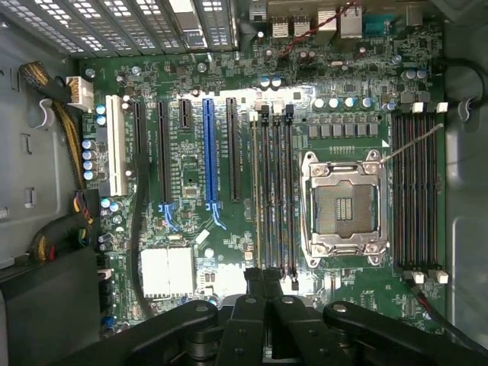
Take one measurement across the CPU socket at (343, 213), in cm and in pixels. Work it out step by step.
Physical size: about 8.1 cm
Edges: (342, 162), (344, 254)
Size in the image = sqrt((344 - 342)^2 + (254 - 162)^2) = 92 px
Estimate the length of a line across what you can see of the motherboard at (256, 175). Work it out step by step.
Physical size: about 32.0 cm
Edges: (87, 179), (444, 172)
Size in the image = sqrt((444 - 87)^2 + (179 - 172)^2) = 357 px
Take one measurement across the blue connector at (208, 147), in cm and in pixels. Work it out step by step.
Physical size: about 11.0 cm
Edges: (204, 99), (216, 224)
Size in the image = sqrt((216 - 204)^2 + (224 - 99)^2) = 126 px
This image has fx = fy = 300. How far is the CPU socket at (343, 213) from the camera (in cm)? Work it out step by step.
Distance = focal length * physical size / size in the image = 300 * 8.1 / 92 = 26.4 cm
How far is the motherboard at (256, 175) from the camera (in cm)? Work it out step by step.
Distance = focal length * physical size / size in the image = 300 * 32.0 / 357 = 26.9 cm
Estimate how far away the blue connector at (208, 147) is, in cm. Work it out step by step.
Distance = focal length * physical size / size in the image = 300 * 11.0 / 126 = 26.2 cm
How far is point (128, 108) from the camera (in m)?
0.260
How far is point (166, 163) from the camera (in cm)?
26.7
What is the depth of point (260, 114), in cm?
26.3
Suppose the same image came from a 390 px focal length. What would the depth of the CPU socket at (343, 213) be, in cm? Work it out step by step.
Distance = focal length * physical size / size in the image = 390 * 8.1 / 92 = 34.3 cm
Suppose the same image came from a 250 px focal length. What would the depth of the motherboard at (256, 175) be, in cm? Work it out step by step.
Distance = focal length * physical size / size in the image = 250 * 32.0 / 357 = 22.4 cm
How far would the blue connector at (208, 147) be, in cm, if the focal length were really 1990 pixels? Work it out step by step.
Distance = focal length * physical size / size in the image = 1990 * 11.0 / 126 = 173.7 cm
